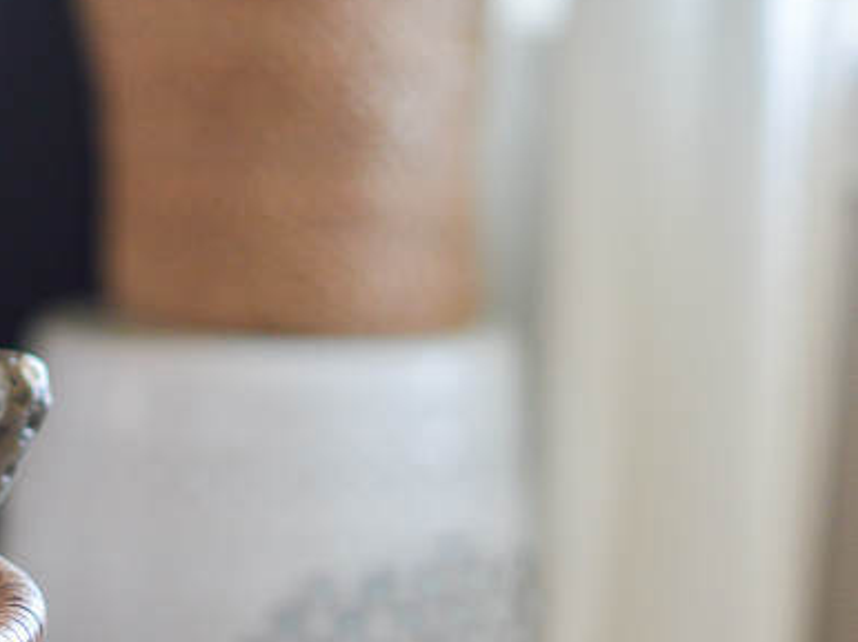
**Question:** camera to the woven basket planter at 281,92 distance pls
Use cm.
**Answer:** 182 centimeters

**Question:** What's the depth of the white side table in this frame? Use cm.
**Answer:** 178 centimeters

